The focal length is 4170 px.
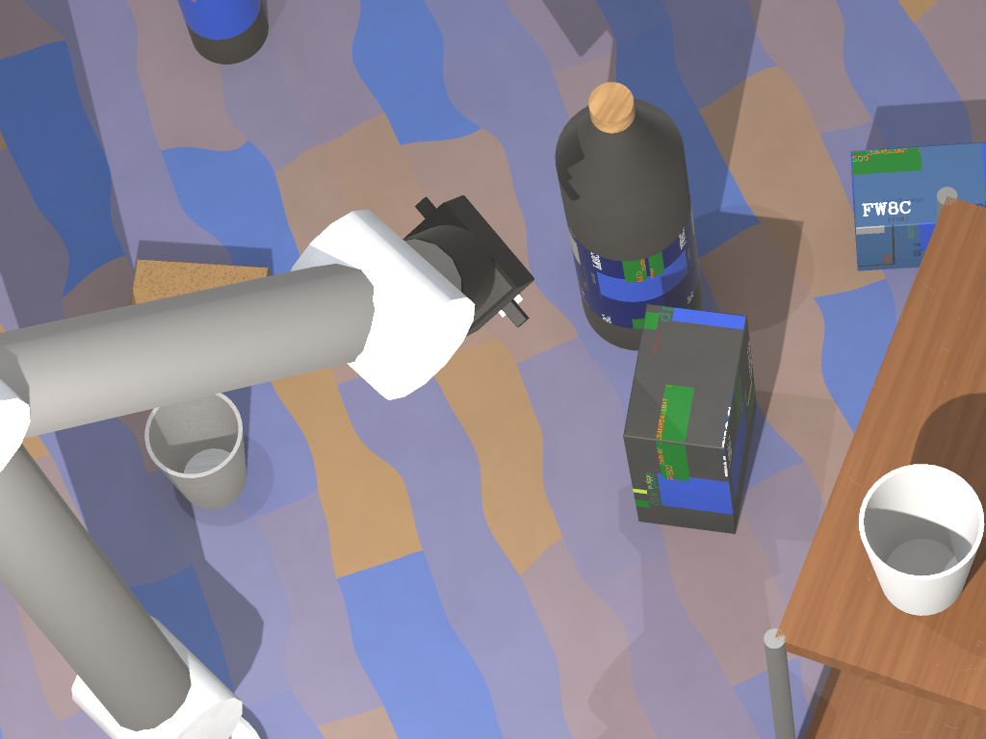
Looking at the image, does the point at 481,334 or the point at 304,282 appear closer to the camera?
the point at 304,282

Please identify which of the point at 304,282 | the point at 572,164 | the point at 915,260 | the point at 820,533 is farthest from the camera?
the point at 915,260

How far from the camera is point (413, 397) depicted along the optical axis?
3.032 metres

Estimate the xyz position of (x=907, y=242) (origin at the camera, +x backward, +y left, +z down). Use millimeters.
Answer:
(-2992, -297, -92)

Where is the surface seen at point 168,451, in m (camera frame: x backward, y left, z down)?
(-2.987, 0.233, 0.059)

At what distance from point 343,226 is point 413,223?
65.5cm

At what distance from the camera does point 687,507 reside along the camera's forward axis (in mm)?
2932

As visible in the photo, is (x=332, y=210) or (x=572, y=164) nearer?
(x=572, y=164)

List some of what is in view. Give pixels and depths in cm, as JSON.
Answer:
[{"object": "cup", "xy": [921, 536], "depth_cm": 262.6}]

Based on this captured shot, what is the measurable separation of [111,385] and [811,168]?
91.9 cm

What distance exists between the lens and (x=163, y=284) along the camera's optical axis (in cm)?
304.9

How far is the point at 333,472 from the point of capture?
3.014 m

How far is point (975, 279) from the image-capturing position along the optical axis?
8.858ft

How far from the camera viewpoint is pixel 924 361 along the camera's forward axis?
268.1 centimetres

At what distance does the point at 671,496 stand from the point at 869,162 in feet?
0.943

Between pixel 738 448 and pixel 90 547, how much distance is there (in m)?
0.600

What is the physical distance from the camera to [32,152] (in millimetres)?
3143

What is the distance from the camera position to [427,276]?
7.952 ft
